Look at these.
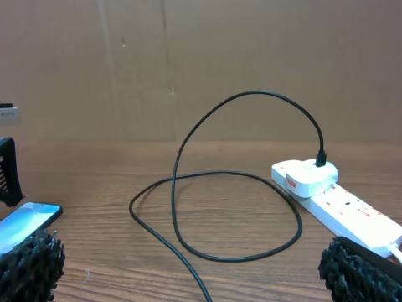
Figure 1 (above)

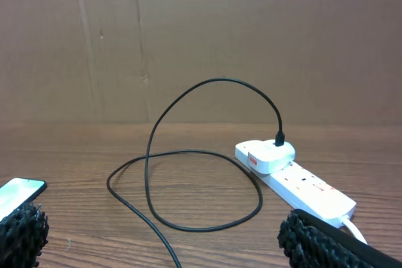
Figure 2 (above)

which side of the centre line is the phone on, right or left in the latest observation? left
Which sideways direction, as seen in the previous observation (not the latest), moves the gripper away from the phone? right
